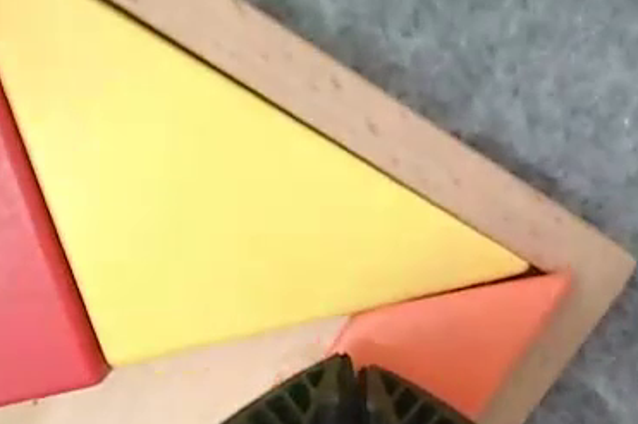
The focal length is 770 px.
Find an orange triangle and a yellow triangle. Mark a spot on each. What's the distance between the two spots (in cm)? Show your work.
Orange triangle: at (458, 345), depth ≈ 12.4 cm
Yellow triangle: at (214, 222), depth ≈ 11.7 cm
Difference across the image ≈ 4.2 cm
Depth difference = 12.4 - 11.7 = 0.7 cm
Distance = √(difference across the image² + depth difference²) = √(4.2² + 0.7²) = 4.3 cm
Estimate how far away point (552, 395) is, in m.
0.14
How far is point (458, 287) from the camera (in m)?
0.12
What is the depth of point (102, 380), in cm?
12.6
